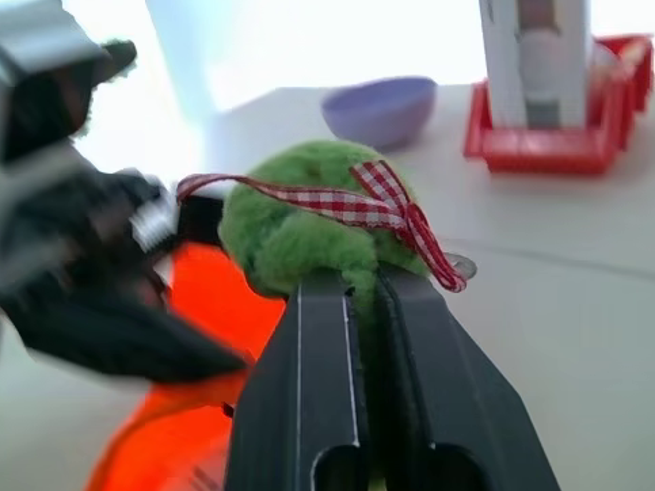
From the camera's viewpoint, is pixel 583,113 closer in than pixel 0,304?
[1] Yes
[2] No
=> 2
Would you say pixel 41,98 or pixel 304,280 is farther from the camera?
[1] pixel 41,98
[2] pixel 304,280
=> 1
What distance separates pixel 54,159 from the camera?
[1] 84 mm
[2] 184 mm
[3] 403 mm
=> 2
